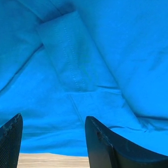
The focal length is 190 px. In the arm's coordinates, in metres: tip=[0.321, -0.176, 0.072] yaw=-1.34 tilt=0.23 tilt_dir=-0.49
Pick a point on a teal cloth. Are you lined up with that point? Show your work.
Teal cloth: pixel (108, 49)
Spot straight below the gripper: (47, 77)
Offset right in the image ≈ 0.060 m
Offset up in the image ≈ 0.026 m
Image right, in the arm's axes = (cos(yaw), sin(yaw)) = (cos(-1.34), sin(-1.34)) = (0.229, -0.973)
Image up, in the arm's axes = (-sin(yaw), cos(yaw)) = (0.973, 0.229)
Move = offset right * image right + offset up * image up = 0.060 * (0.229, -0.973) + 0.026 * (0.973, 0.229) = (0.039, -0.052) m
New position = tip + move = (0.321, -0.176) + (0.039, -0.052) = (0.360, -0.228) m
Distance to move = sqrt(0.039^2 + (-0.052)^2) = 0.065 m
Lined up (within 0.02 m)? 0.065 >= 0.02, so no
